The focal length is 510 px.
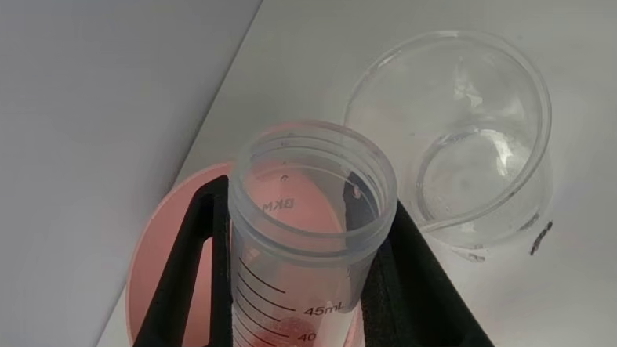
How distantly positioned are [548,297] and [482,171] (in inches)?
2.97

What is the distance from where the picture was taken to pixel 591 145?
286 millimetres

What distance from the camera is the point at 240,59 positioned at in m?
0.403

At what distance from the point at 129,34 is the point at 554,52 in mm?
252

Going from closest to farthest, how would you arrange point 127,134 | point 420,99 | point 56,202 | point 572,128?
point 420,99
point 572,128
point 56,202
point 127,134

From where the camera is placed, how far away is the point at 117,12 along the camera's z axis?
0.307 meters

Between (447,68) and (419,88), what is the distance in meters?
0.015

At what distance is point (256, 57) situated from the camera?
397mm

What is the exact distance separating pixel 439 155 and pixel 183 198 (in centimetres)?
15.6

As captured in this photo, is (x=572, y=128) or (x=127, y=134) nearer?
(x=572, y=128)

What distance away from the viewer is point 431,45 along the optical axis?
223 millimetres

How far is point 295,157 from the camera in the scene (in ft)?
0.379

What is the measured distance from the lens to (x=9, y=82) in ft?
0.871

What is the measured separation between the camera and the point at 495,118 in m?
0.310

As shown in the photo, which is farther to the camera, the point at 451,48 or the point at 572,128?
the point at 572,128

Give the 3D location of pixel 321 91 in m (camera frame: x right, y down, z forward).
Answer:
(0.008, -0.057, 0.365)

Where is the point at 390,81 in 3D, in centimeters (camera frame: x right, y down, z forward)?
(3.5, -4.1, 23.6)

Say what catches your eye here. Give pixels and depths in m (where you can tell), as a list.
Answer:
- container (467,143): 0.311 m
- pink bowl (157,253)
